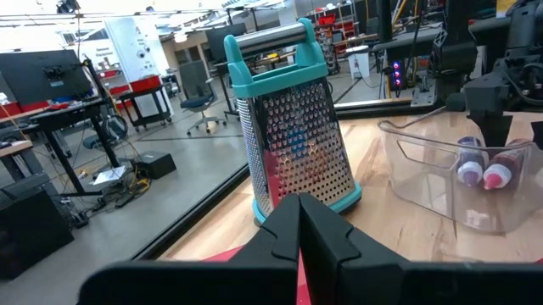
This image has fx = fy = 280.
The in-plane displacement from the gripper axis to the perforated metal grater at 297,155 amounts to 1.8 cm right and 5.9 cm down.
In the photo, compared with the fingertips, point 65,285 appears lower.
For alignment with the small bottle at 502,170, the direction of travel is right.
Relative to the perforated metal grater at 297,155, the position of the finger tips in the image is lower.
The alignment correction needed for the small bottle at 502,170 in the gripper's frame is 21.3 cm right and 5.0 cm down.
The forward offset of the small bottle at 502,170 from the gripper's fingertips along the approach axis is 14.9 cm.
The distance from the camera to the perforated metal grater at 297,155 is 33.3 cm.
